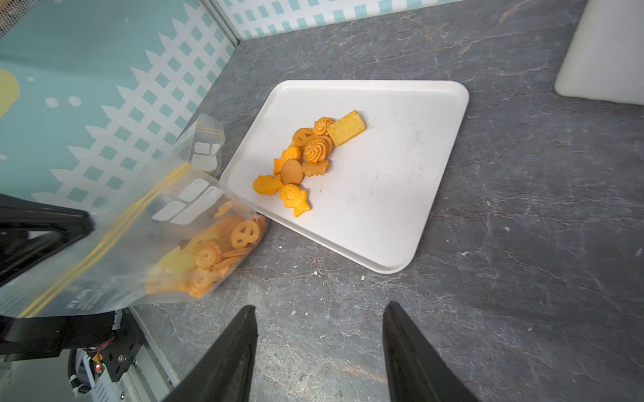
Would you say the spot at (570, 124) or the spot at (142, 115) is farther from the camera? the spot at (142, 115)
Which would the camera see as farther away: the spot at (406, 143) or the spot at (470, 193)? the spot at (406, 143)
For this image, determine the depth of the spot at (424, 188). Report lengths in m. 0.287 metres
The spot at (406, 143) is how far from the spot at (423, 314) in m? 0.206 metres
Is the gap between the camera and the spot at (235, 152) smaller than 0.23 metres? nope
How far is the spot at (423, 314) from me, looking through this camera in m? 0.237 metres
